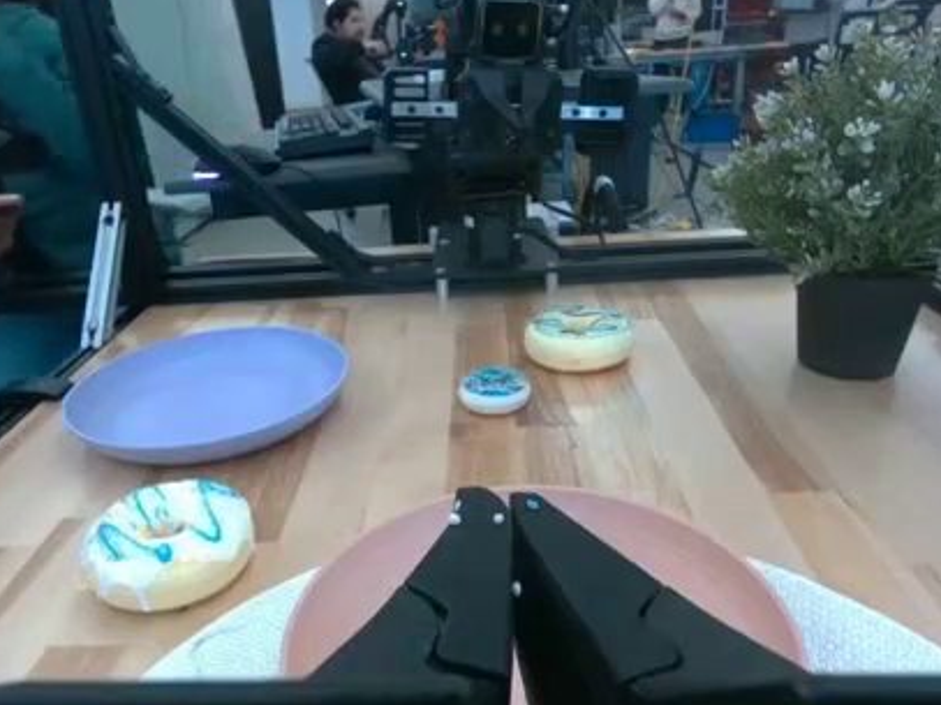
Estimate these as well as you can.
Would the cream donut at <167, 544> go between two walls 100 mm apart?
(a) Yes
(b) No

a

How far would I have to move to get from the cream donut at <167, 544> to the pink plate at <687, 560> in a straight line?
(a) 116 mm
(b) 237 mm

b

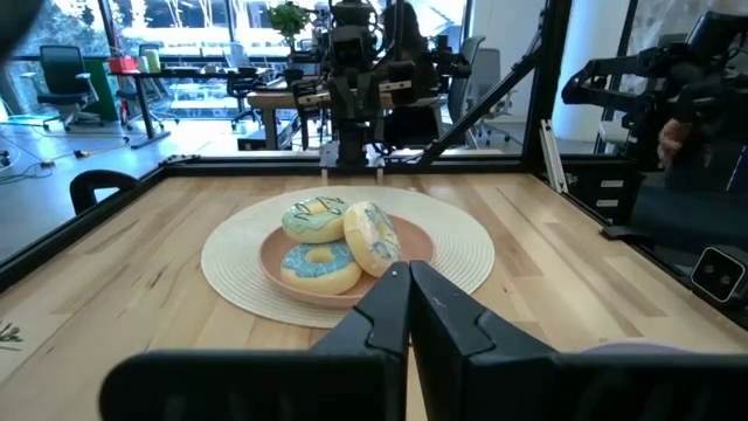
Would the pale donut at <320, 269> go between two walls 100 mm apart?
(a) No
(b) Yes

b

How far would I have to move to get from the pale donut at <320, 269> to the cream donut at <369, 233> in a straight line?
(a) 59 mm
(b) 33 mm

a

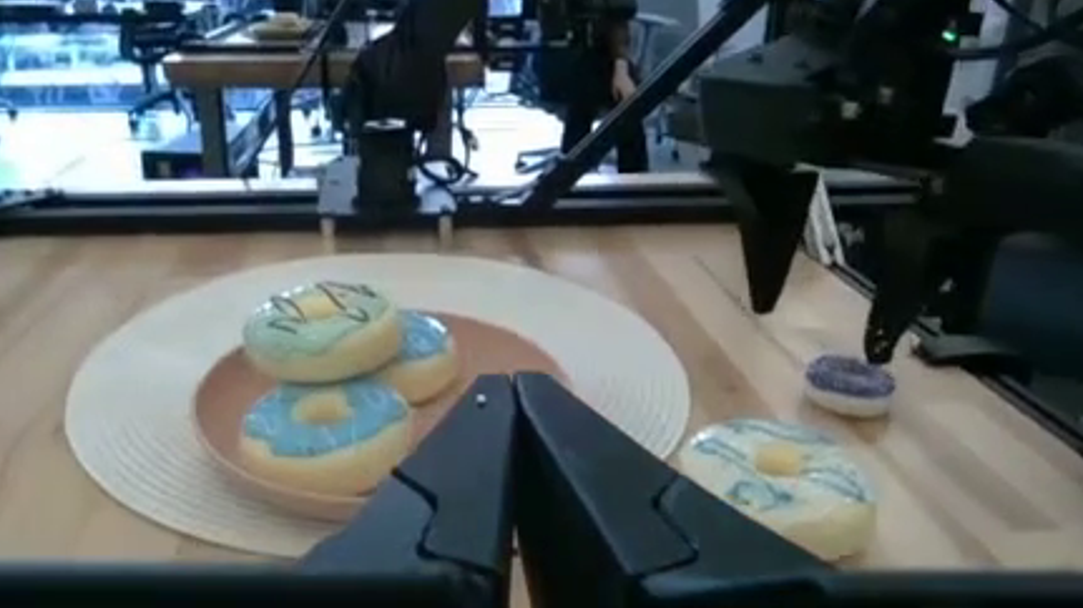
How far would I have to move to get from the cream donut at <322, 335> to the pale donut at <770, 466> in a straight line?
(a) 402 mm
(b) 218 mm

b

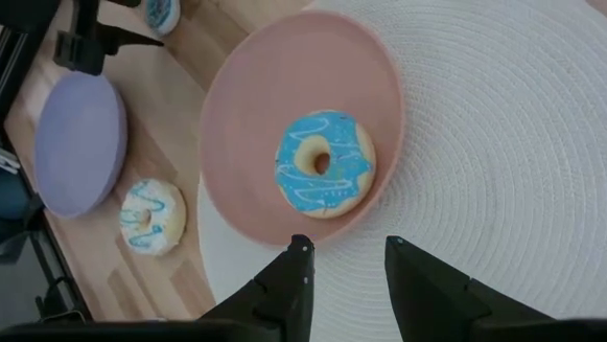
How far would I have to move to get from the pink plate at <310, 66> to the blue-iced donut at <324, 194> in a straight line?
(a) 56 mm
(b) 26 mm
(c) 121 mm

c

